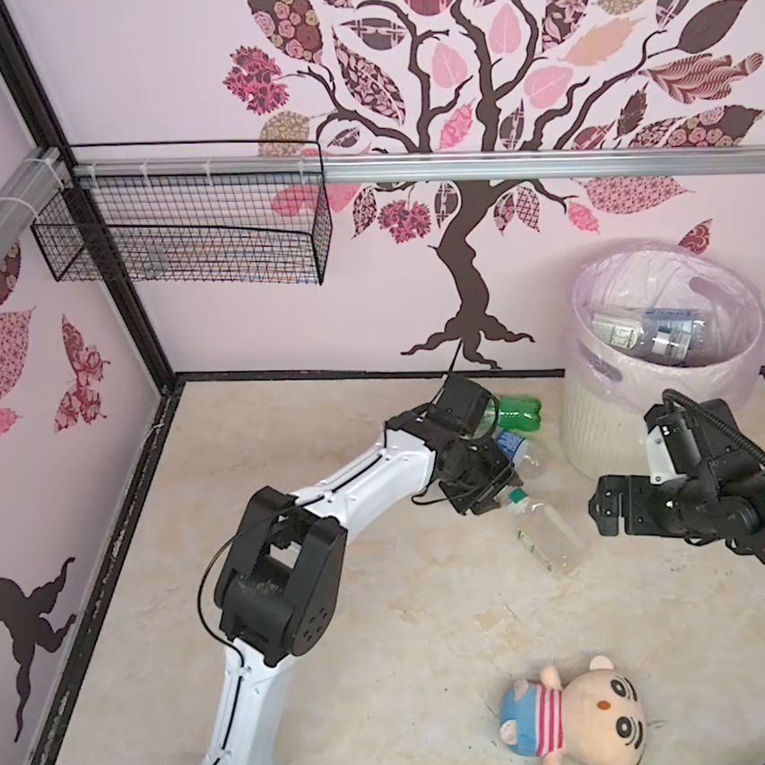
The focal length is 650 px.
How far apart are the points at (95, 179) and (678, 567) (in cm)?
101.7
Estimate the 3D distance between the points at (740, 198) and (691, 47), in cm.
26.7
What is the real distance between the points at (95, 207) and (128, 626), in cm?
61.8
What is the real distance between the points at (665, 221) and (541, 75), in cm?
32.2
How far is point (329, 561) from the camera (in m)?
0.551
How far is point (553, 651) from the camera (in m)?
0.900
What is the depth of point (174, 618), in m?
0.936
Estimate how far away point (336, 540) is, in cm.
54.7
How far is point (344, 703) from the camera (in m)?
0.864
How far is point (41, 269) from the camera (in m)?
0.856
